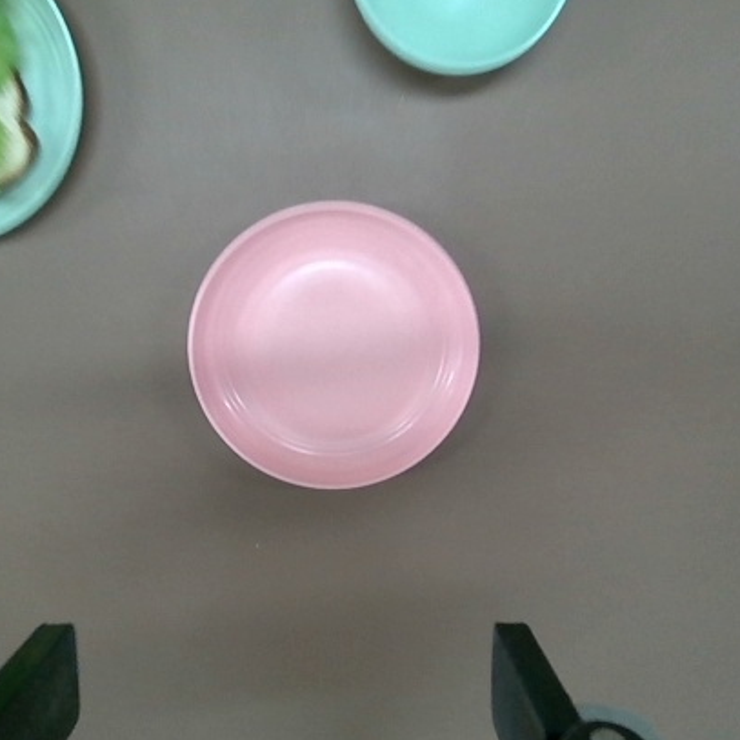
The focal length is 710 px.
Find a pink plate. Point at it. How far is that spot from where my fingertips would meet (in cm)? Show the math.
Where the fingertips would meet: at (286, 639), depth ~ 16.4 cm
Pink plate: at (333, 344), depth ~ 50.0 cm
Ahead = object depth - fingertip depth = 50.0 - 16.4 = 33.6 cm
Right of the fingertips ~ 1.2 cm
Down from the fingertips ~ -8.3 cm
Distance = sqrt(ahead**2 + right**2 + down**2) = sqrt(33.6**2 + 1.2**2 + (-8.3)**2) = 34.6 cm
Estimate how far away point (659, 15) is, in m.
0.463
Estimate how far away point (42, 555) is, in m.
0.531
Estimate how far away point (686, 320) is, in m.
0.506
